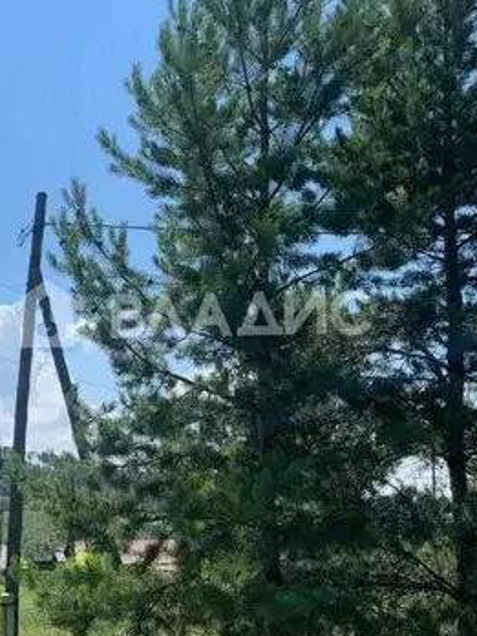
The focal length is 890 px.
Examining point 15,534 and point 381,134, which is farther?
point 15,534

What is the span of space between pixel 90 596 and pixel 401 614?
2.26 m

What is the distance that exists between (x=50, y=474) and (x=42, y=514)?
288 millimetres

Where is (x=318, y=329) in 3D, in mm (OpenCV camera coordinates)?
(573, 83, 6432)

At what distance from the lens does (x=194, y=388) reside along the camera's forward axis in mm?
6381

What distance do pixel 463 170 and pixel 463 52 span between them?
104 centimetres

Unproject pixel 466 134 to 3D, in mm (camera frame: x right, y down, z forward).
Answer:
(1782, -1439, 7068)

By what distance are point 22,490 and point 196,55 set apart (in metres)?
3.37

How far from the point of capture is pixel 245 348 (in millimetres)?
6206

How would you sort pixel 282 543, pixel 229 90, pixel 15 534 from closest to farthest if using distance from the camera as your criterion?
1. pixel 282 543
2. pixel 229 90
3. pixel 15 534

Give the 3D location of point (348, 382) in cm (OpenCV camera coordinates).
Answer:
(73, 43, 604)

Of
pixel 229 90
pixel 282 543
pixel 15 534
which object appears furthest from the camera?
pixel 15 534

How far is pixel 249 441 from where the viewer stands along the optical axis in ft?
20.6

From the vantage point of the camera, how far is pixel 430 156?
23.2 feet

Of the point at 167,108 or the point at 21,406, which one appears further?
the point at 21,406

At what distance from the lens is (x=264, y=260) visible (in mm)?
6042

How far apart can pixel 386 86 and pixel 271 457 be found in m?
3.11

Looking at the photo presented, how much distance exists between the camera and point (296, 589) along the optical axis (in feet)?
17.4

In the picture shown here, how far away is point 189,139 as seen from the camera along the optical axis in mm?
6331

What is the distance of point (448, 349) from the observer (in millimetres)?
6921

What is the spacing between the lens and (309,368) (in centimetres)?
602

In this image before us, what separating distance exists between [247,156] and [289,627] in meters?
3.31
